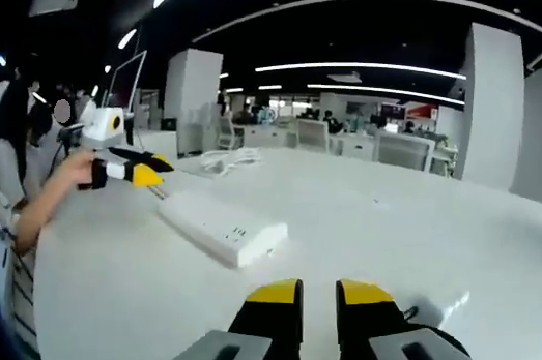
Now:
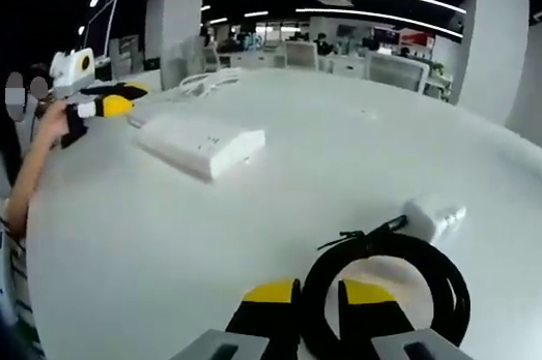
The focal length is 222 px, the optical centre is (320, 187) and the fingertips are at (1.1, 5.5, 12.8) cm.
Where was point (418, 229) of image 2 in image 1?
[428, 317]
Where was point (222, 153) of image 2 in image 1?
[249, 246]
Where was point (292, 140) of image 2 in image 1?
[311, 233]
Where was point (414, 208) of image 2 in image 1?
[423, 300]
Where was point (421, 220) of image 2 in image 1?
[430, 310]
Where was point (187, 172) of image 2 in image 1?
[211, 255]
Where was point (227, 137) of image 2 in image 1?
[253, 231]
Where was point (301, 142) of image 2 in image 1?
[319, 235]
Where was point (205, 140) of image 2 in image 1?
[232, 230]
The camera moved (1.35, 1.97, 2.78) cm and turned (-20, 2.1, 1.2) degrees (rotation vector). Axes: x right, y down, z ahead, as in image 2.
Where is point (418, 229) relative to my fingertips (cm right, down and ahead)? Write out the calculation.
Match in image 1: (428, 317)
Lens distortion: too large to triangulate
Depth by eye ≈ 14.9 cm
Right of the camera ≈ 7.1 cm
Down from the camera ≈ 3.0 cm
From the fingertips = (right, down, depth) - fingertips = (7.1, 3.0, 14.9) - (1.1, 5.5, 12.8) = (6.0, -2.5, 2.1) cm
Is that point where the fingertips would close? no
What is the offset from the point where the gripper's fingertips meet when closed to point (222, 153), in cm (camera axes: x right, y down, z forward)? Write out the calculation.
Match in image 1: (249, 246)
Lens distortion: too large to triangulate
Depth by eye ≈ 21.3 cm
Right of the camera ≈ -10.3 cm
Down from the camera ≈ -3.6 cm
From the fingertips = (right, down, depth) - fingertips = (-10.3, -3.6, 21.3) - (1.1, 5.5, 12.8) = (-11.4, -9.1, 8.5) cm
Is that point where the fingertips would close? no
